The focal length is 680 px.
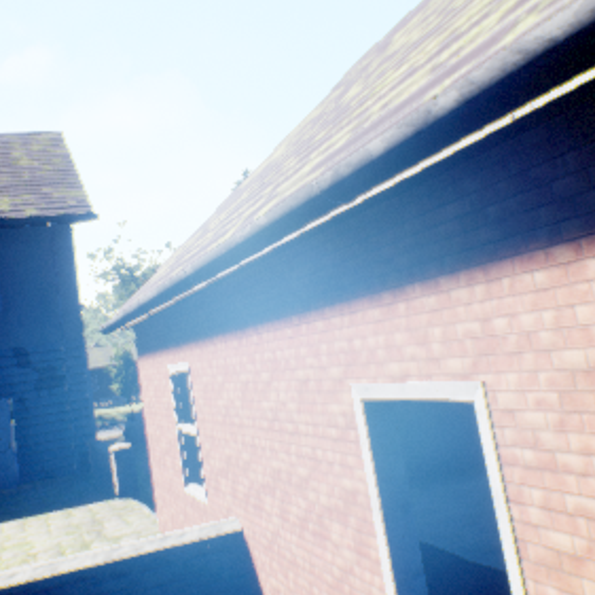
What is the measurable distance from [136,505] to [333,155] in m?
10.2

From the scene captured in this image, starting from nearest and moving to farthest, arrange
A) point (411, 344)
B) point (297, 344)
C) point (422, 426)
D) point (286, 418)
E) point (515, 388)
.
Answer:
point (515, 388), point (411, 344), point (297, 344), point (286, 418), point (422, 426)

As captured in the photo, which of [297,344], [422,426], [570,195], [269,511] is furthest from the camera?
[422,426]

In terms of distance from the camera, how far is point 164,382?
914 cm

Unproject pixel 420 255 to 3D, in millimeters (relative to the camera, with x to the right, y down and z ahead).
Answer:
(608, -229, 3504)

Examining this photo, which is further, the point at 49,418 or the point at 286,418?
the point at 49,418

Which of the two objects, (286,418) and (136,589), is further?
(136,589)

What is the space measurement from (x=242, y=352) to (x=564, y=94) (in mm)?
4186

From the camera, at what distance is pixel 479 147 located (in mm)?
2886

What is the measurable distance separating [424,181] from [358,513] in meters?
2.24

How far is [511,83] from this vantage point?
2.22m

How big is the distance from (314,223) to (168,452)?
609 centimetres

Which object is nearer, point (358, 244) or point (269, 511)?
point (358, 244)

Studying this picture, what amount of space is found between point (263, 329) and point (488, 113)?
3.45 m

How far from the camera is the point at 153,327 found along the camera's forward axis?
9382 mm

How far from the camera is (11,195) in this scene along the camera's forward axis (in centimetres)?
1881

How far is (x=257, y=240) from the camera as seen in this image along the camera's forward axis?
4.41 m

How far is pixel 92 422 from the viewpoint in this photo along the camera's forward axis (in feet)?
59.5

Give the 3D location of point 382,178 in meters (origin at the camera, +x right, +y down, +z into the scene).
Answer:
(0.38, -0.56, 3.13)

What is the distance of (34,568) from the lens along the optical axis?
19.6ft

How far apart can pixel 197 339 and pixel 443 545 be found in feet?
12.6

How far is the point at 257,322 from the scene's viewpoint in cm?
570

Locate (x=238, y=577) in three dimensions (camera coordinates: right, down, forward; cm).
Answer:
(-59, 262, 663)
